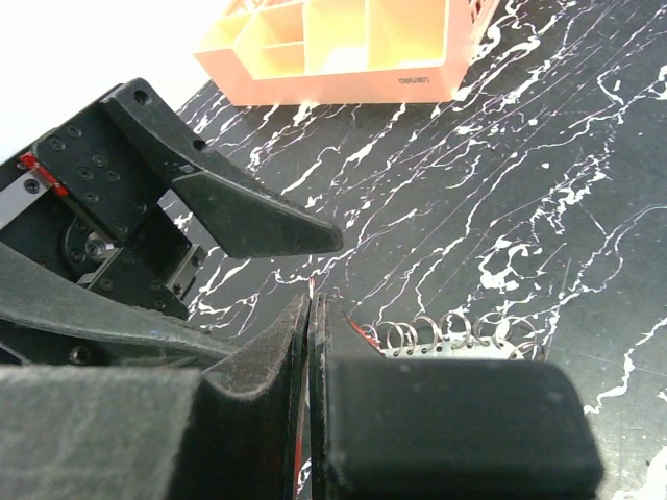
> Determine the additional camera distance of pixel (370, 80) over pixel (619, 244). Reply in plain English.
The range offset of pixel (370, 80) beyond pixel (619, 244) is 0.154 m.
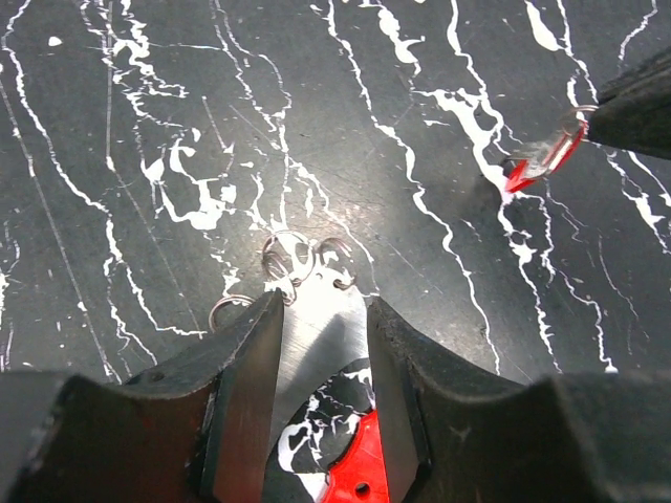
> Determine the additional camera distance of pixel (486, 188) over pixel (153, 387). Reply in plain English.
The range offset of pixel (486, 188) beyond pixel (153, 387) is 0.124 m.
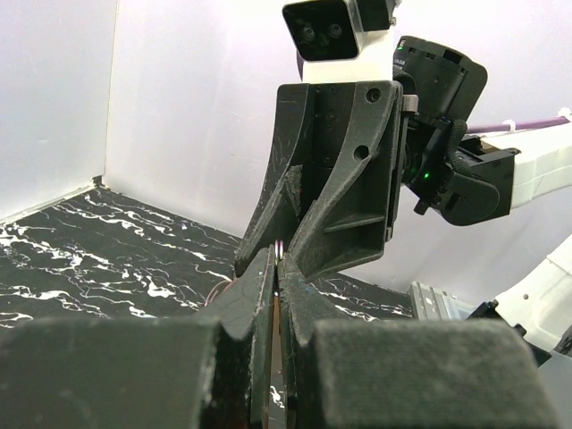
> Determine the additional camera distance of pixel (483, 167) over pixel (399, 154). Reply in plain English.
The range offset of pixel (483, 167) beyond pixel (399, 154) is 0.067 m.
